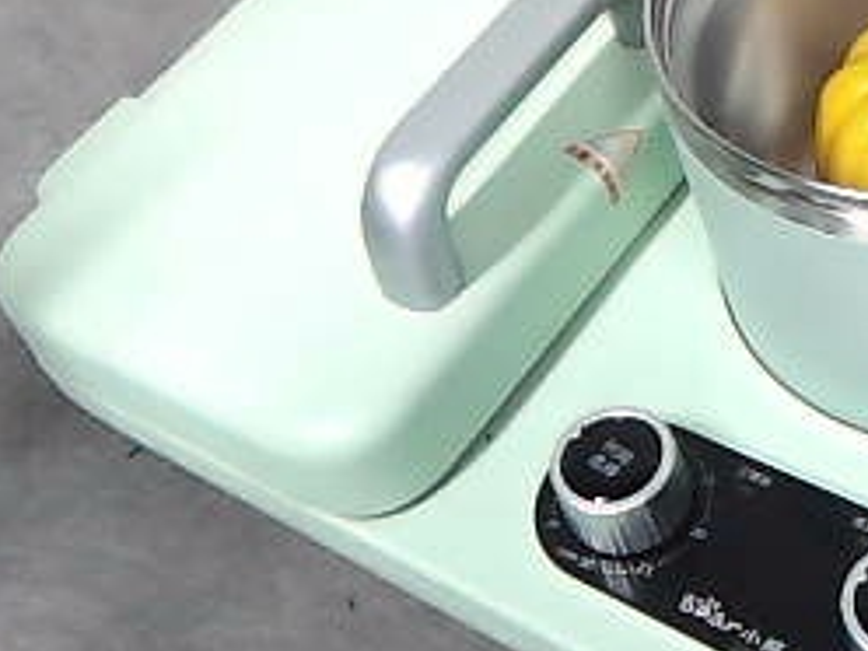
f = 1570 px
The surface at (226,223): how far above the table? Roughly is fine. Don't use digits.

Eighty-eight millimetres

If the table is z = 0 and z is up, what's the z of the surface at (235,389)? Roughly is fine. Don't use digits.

Eighty-five millimetres

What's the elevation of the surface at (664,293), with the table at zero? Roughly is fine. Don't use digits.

Fifty-three millimetres

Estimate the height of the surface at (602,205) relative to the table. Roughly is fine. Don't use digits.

Seventy-five millimetres

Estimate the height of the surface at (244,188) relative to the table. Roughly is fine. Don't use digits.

Eighty-eight millimetres

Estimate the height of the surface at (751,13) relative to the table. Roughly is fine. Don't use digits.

One hundred twenty-one millimetres

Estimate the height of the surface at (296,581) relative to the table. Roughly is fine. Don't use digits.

Zero millimetres

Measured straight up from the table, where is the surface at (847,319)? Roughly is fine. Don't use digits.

One hundred one millimetres

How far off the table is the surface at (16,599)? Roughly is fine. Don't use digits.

Zero millimetres

